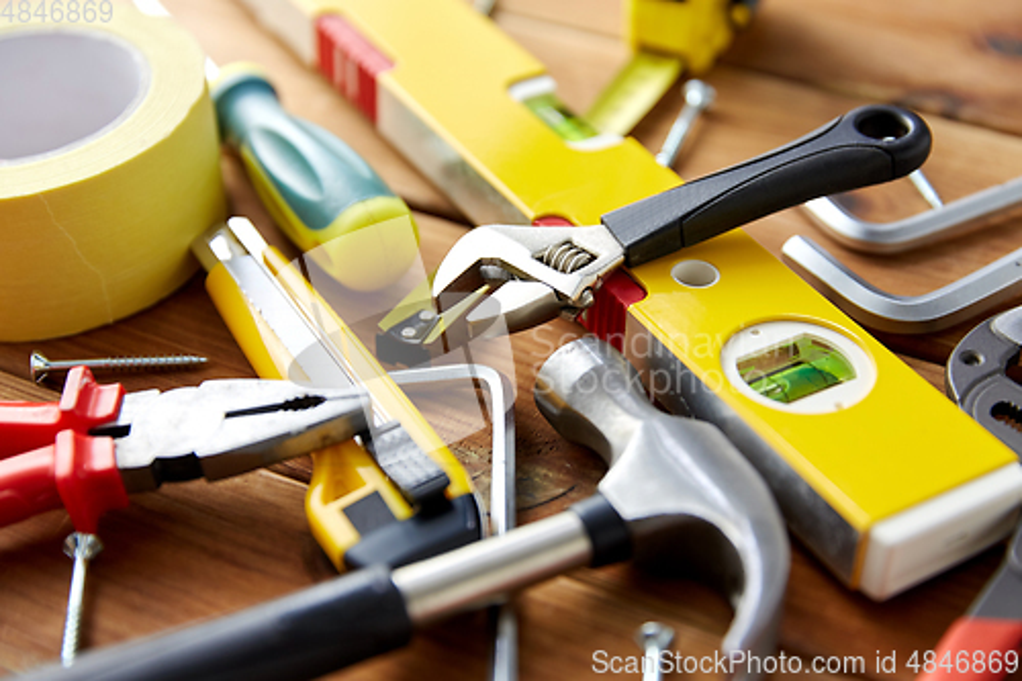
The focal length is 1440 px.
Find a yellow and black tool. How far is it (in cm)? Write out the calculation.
Location: (328, 354)
Edge pixels: (221, 228), (434, 551)
Size in the image = √((434 - 221)² + (551 - 228)²) = 387 px
Physical size ≈ 10.0 cm
Distance = focal length × physical size / size in the image = 1440 × 10.0 / 387 = 37.2 cm
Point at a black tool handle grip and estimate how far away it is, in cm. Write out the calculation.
Location: (775, 183)
Edge pixels: (616, 236), (926, 129)
Size in the image = √((926 - 616)² + (236 - 129)²) = 328 px
Physical size ≈ 9.4 cm
Distance = focal length × physical size / size in the image = 1440 × 9.4 / 328 = 41.3 cm
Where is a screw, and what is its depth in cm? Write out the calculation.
Location: (111, 365)
Edge pixels: (29, 367), (205, 360)
Size in the image = √((205 - 29)² + (367 - 360)²) = 176 px
Physical size ≈ 5.0 cm
Distance = focal length × physical size / size in the image = 1440 × 5.0 / 176 = 40.9 cm
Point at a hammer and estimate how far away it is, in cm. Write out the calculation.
Location: (622, 522)
Edge pixels: (27, 675), (757, 479)
Size in the image = √((757 - 27)² + (675 - 479)²) = 756 px
Physical size ≈ 18.1 cm
Distance = focal length × physical size / size in the image = 1440 × 18.1 / 756 = 34.5 cm
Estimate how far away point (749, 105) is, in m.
0.521
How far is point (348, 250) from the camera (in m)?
0.419
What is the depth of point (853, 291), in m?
0.432
